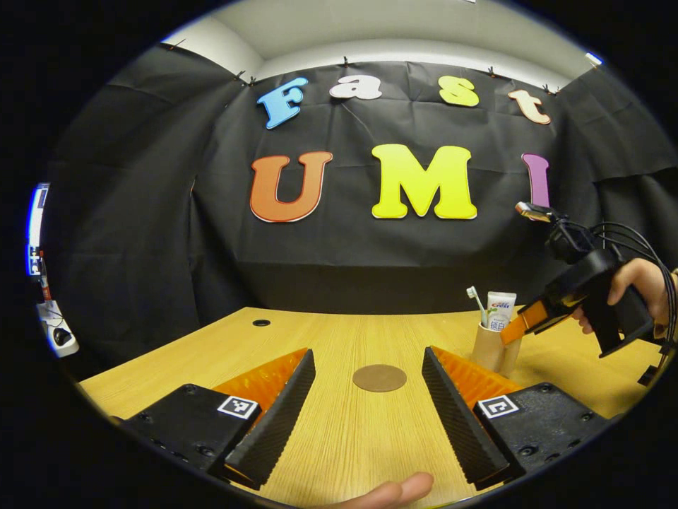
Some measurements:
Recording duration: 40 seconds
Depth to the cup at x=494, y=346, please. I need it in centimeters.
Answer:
26.5
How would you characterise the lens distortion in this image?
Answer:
Strong fisheye distortion with dark corners
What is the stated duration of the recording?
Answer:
40 seconds
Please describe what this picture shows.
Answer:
A fisheye view shows a gripper's two jaws above a wooden table with a round brown coaster and a holder containing a toothbrush and a tube, while a hand holds another gripper at the right and colourful letters hang on a black backdrop.
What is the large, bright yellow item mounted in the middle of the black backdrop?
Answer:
A letter M
